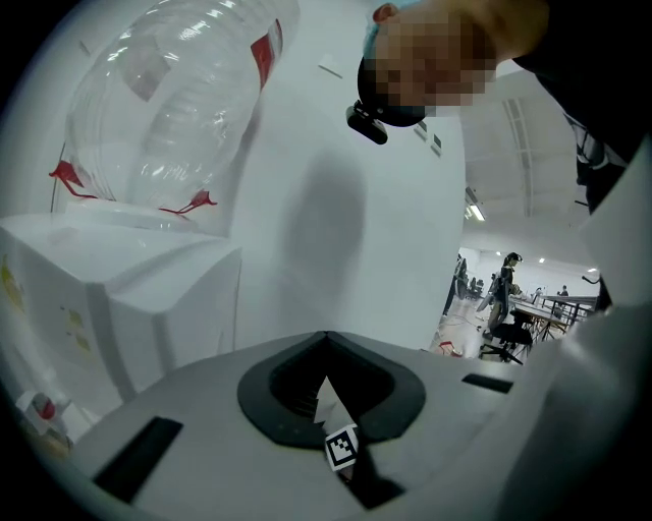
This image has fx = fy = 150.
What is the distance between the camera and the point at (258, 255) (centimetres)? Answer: around 30.7 centimetres
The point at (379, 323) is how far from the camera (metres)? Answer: around 0.494 metres
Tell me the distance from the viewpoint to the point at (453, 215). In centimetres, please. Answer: around 60.8 centimetres
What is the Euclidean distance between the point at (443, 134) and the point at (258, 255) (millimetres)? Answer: around 936 millimetres
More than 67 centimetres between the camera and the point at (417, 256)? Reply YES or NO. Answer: NO
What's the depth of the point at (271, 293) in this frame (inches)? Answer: around 13.0 inches
